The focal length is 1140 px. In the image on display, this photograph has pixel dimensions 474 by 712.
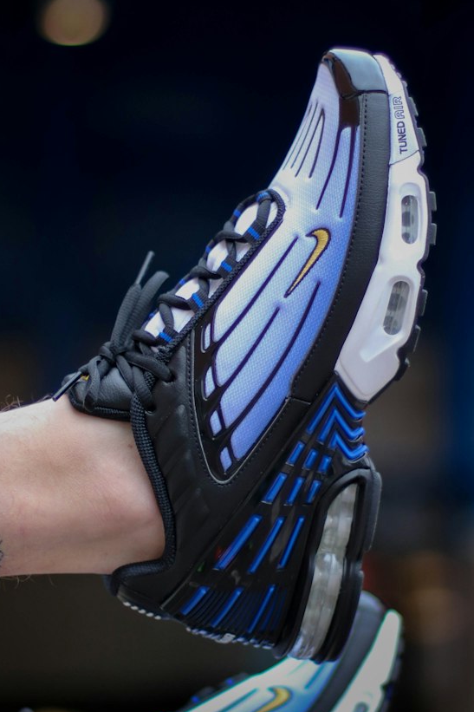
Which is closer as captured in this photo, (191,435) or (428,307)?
(191,435)

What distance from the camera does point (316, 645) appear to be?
1.01 metres

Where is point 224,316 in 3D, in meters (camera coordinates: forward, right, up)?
(1.01, -0.01, 0.03)

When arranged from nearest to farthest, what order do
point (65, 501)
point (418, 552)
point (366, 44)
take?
point (65, 501)
point (366, 44)
point (418, 552)

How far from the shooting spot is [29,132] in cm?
327

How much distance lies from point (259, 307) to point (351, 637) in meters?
0.40

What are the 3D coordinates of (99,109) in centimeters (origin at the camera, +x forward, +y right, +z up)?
(324, -39, 69)

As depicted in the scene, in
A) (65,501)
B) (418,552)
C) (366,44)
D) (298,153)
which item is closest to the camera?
(65,501)

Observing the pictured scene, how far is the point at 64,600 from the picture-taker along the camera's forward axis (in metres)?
3.29

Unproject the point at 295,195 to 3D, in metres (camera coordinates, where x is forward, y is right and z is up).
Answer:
(1.05, 0.05, 0.15)

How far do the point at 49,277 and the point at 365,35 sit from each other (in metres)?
1.13

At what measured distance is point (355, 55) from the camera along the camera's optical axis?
1.06 metres

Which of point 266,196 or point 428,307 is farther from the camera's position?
point 428,307

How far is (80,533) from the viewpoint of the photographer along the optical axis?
0.92m

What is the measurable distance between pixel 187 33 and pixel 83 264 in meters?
0.72

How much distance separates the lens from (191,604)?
0.96m

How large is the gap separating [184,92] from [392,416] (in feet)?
3.87

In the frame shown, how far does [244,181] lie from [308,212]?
2295 mm

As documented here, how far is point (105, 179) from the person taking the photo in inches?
130

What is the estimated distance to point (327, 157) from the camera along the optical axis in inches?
40.8

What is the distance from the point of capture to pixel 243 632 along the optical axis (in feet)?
3.25

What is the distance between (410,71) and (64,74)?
96cm

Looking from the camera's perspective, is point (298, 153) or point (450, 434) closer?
point (298, 153)
